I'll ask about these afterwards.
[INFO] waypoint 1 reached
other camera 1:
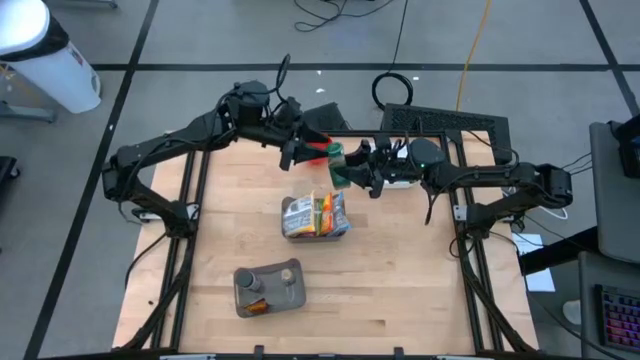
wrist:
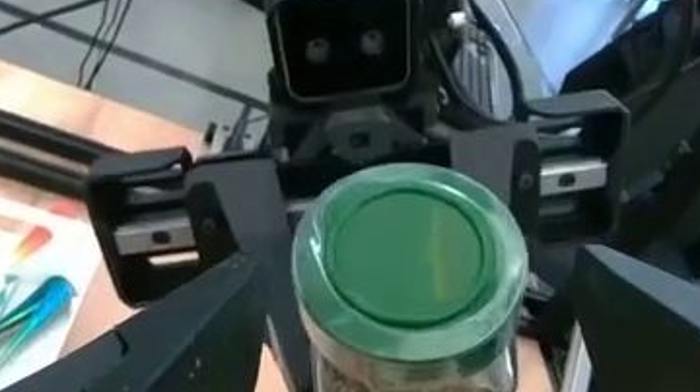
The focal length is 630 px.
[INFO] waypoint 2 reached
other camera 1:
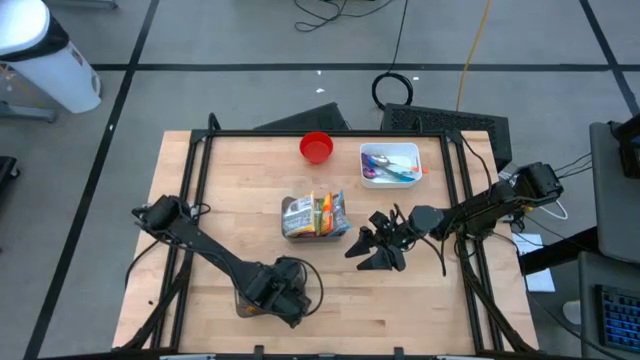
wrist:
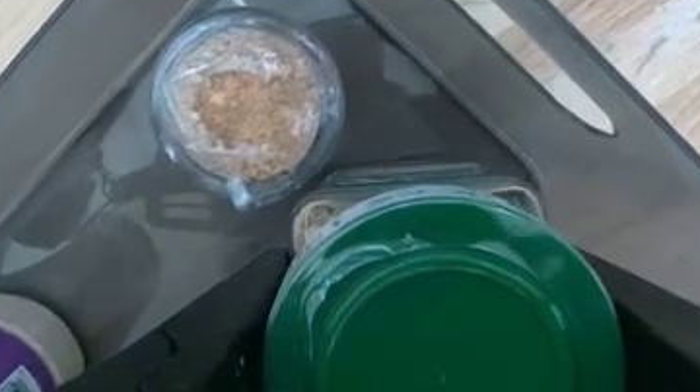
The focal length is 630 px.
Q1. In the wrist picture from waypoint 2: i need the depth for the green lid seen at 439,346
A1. 7.5 cm

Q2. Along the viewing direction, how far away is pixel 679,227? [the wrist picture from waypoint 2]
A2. 19.2 cm

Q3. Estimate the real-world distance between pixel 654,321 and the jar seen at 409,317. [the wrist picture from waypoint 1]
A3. 4.5 cm

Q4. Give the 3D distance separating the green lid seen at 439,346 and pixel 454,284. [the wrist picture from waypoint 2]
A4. 0.8 cm

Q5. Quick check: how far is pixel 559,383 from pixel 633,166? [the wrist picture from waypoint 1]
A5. 110.3 cm

